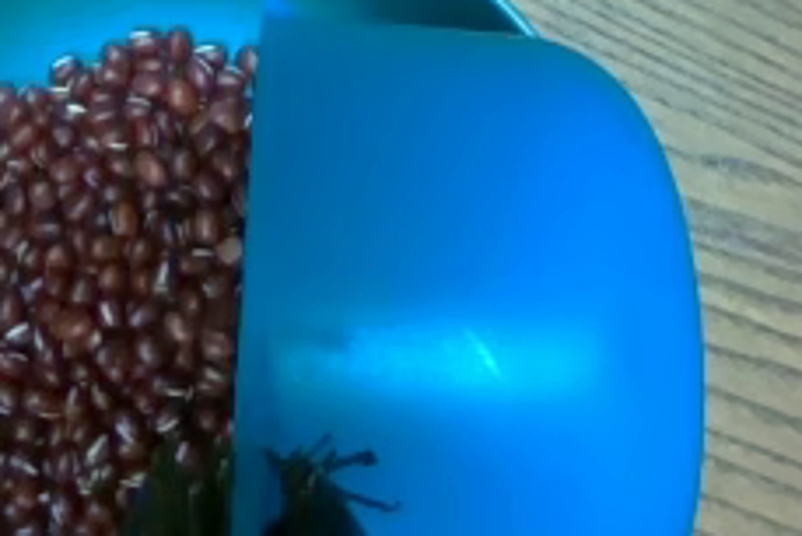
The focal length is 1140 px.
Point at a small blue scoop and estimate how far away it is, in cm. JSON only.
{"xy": [471, 310], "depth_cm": 10.5}
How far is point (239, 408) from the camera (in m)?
0.10
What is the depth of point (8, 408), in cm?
22.7
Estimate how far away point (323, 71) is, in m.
0.12
